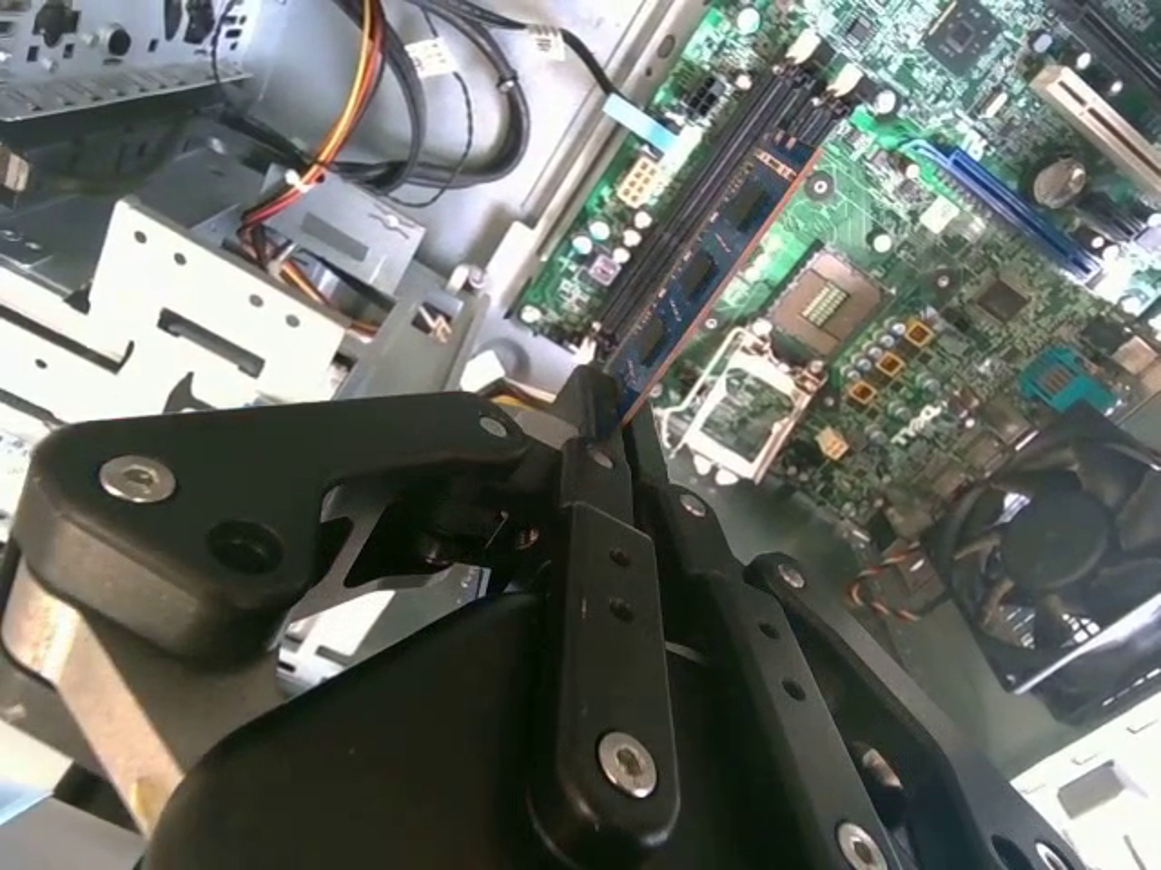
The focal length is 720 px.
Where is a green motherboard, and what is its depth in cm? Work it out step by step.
Pixel: (917, 318)
Edge pixels: (659, 90), (1138, 402)
Size in the image = √((1138 − 659)² + (402 − 90)²) = 572 px
Physical size ≈ 25.2 cm
Distance = focal length × physical size ÷ size in the image = 720 × 25.2 ÷ 572 = 31.7 cm
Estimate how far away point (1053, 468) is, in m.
0.296
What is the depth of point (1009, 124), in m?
0.290
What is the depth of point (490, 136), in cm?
31.3
